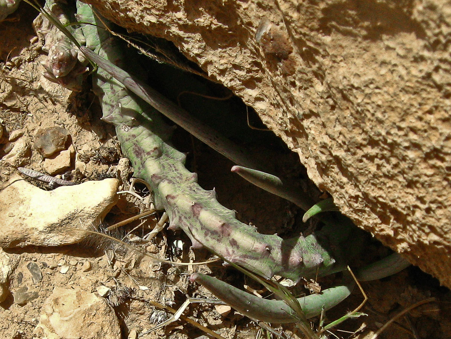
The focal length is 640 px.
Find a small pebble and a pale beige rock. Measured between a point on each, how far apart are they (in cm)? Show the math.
Small pebble: pixel (50, 140), depth ≈ 27.1 cm
Pale beige rock: pixel (59, 161), depth ≈ 26.9 cm
Difference across the image ≈ 1.0 cm
Depth difference = 27.1 − 26.9 = 0.2 cm
Straight-line distance = √(difference across the image² + depth difference²) = √(1.0² + 0.2²) = 1.0 cm
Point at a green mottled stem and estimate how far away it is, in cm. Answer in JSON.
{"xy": [202, 202], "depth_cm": 23.1}
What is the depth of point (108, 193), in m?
0.253
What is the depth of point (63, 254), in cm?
25.5
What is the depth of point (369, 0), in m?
0.167
